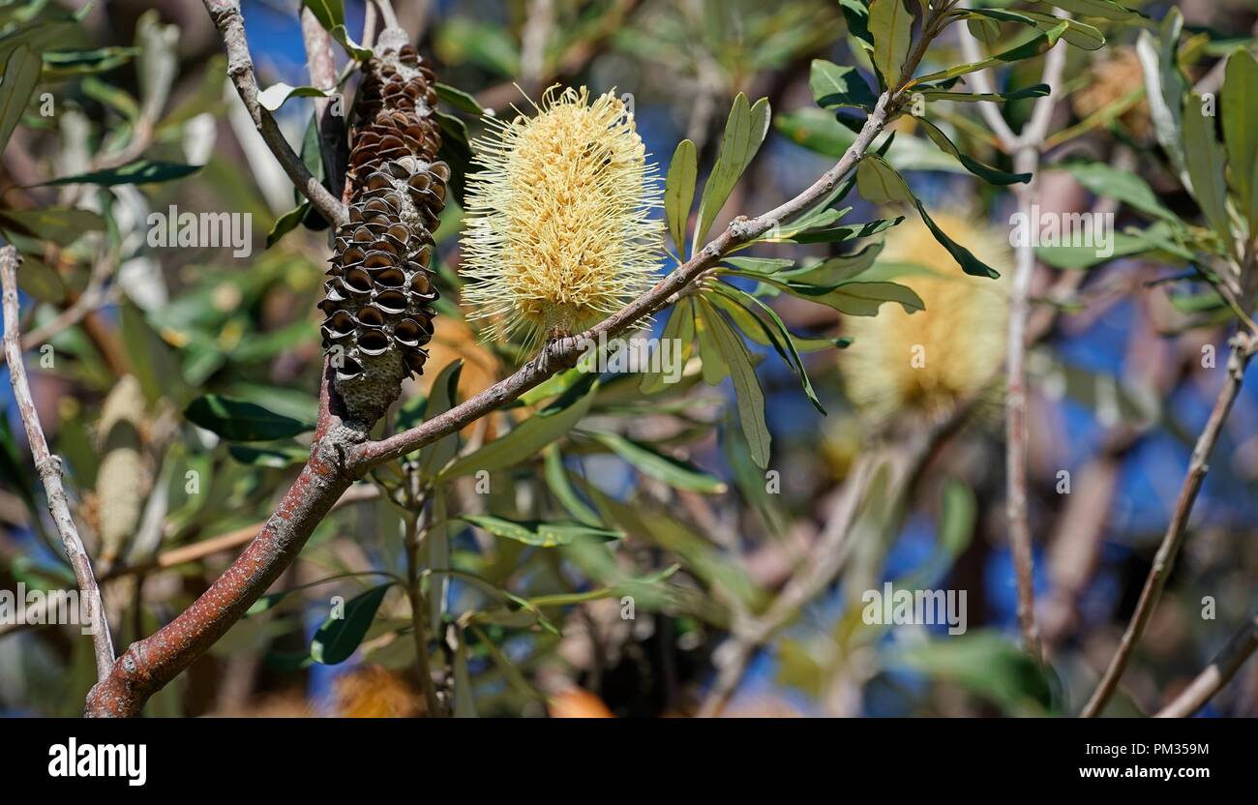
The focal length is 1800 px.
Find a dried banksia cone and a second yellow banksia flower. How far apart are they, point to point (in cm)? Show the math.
Dried banksia cone: at (384, 235), depth ≈ 59.0 cm
Second yellow banksia flower: at (558, 218), depth ≈ 60.6 cm
Offset in the image plane ≈ 5.7 cm
Depth offset = 60.6 - 59.0 = 1.6 cm
Total distance = √(offset in the image plane² + depth offset²) = √(5.7² + 1.6²) = 5.9 cm
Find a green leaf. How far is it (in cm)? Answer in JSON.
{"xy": [1165, 87], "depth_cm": 81.9}
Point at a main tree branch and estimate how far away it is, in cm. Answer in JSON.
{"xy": [357, 460], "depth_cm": 57.7}
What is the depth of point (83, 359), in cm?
112.7
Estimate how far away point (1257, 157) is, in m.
0.778
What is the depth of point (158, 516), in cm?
93.3
